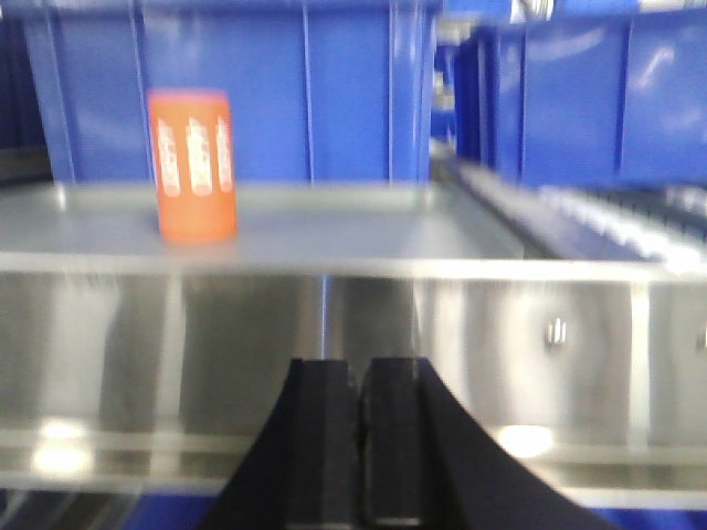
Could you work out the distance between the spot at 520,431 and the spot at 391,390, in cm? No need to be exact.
11
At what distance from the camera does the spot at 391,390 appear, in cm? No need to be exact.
11
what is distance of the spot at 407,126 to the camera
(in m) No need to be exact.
0.45
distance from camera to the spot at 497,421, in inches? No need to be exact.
9
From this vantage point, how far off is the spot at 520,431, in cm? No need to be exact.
20
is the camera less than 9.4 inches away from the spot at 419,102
nope
